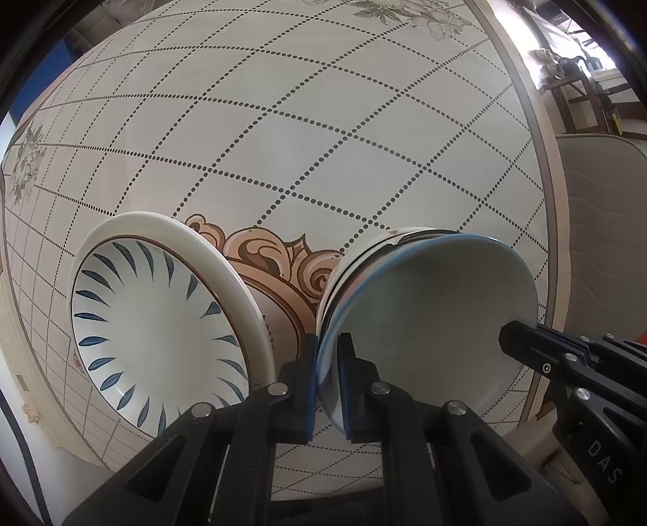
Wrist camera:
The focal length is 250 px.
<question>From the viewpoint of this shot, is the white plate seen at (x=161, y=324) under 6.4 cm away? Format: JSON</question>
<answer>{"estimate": false}</answer>
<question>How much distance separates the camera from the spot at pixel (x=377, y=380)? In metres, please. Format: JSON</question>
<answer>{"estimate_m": 0.083}</answer>
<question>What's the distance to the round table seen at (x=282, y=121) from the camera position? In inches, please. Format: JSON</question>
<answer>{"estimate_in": 6.1}</answer>
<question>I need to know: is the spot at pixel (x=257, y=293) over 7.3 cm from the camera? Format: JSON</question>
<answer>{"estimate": true}</answer>
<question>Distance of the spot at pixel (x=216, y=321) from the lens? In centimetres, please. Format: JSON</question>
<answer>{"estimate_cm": 15.2}</answer>
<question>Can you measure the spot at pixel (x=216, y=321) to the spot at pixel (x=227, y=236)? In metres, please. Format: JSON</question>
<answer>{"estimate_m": 0.061}</answer>
